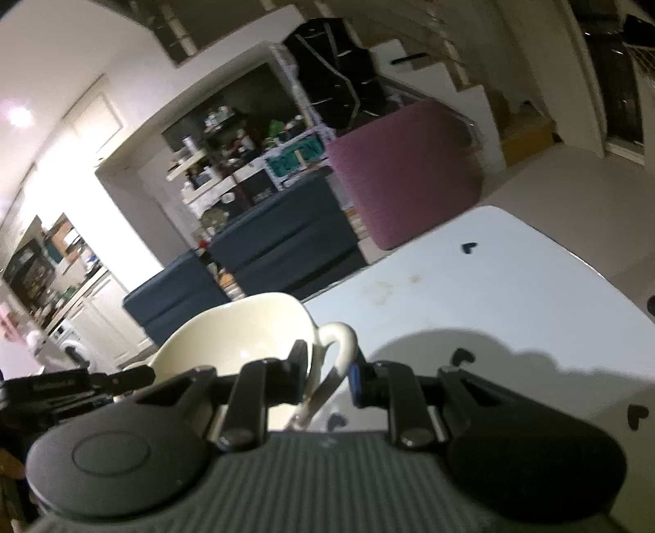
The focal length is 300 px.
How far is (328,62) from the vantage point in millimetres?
1439

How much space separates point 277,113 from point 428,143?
43.10 inches

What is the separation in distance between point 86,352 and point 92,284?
0.914m

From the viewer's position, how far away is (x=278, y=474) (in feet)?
0.151

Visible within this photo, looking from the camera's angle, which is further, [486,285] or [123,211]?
[123,211]

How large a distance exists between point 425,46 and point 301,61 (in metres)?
0.836

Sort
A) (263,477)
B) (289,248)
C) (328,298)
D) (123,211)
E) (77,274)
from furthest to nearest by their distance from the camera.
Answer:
(77,274)
(123,211)
(289,248)
(328,298)
(263,477)

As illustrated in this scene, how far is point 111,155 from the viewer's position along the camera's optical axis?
151.9 cm

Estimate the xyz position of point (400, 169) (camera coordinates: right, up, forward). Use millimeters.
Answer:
(411, 651, 1655)

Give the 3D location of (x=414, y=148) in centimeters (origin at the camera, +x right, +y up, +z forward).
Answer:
(49.1, 77.9, 162.0)

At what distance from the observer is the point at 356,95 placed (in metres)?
1.558

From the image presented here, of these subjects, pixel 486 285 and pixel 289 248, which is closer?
pixel 486 285

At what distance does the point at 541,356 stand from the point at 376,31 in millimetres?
2007

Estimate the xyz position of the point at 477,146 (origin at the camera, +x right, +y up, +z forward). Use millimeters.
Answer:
(1074, 983, 1885)

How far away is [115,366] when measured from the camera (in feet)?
8.329

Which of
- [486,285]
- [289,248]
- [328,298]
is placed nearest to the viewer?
[486,285]

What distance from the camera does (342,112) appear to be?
1.611 metres

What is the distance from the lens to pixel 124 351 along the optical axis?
2.467m

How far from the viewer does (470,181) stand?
1820mm

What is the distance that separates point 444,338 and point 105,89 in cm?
219.7

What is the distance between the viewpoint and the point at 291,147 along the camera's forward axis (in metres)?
1.763

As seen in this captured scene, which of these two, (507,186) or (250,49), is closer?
(250,49)

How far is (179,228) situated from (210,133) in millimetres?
967
